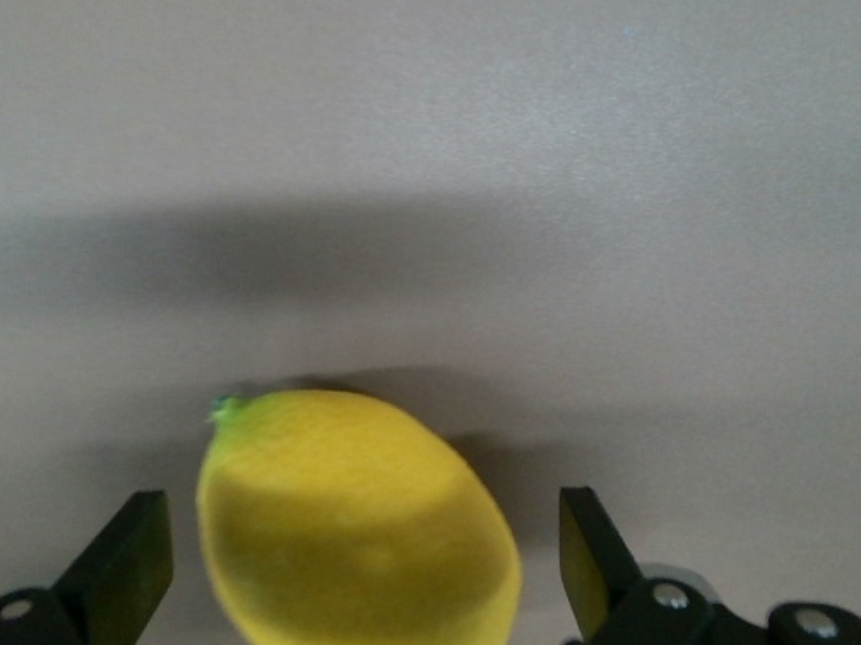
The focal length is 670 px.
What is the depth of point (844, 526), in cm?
18.8
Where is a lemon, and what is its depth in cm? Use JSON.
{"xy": [358, 546], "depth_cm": 14.1}
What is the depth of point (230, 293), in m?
0.188
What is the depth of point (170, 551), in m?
0.150
